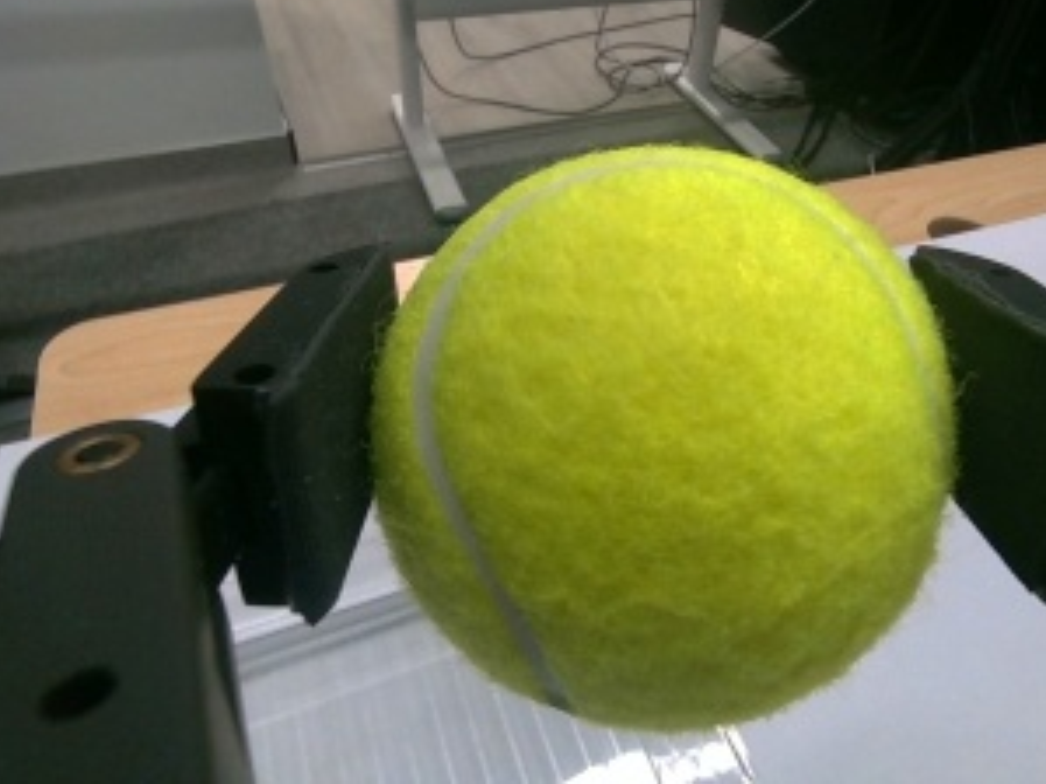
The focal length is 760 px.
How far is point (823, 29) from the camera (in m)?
1.88
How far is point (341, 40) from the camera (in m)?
2.24
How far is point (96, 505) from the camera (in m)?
0.07
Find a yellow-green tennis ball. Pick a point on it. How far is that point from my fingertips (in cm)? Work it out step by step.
Where the fingertips would meet: pixel (635, 331), depth: about 10.8 cm
Yellow-green tennis ball: pixel (666, 393), depth: about 7.7 cm
Forward = object depth - fingertip depth = 7.7 - 10.8 = -3.1 cm
Right of the fingertips: about 0.2 cm
Down from the fingertips: about 0.8 cm
Distance = sqrt(forward^2 + right^2 + down^2) = sqrt((-3.1)^2 + 0.2^2 + 0.8^2) = 3.2 cm
